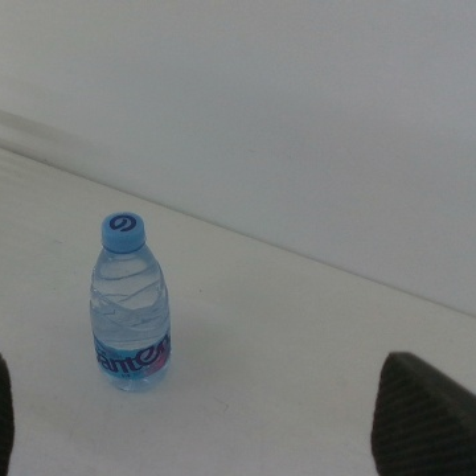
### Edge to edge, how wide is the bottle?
Best guess: 6.1cm.

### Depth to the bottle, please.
The camera is 44.5cm from the bottle.

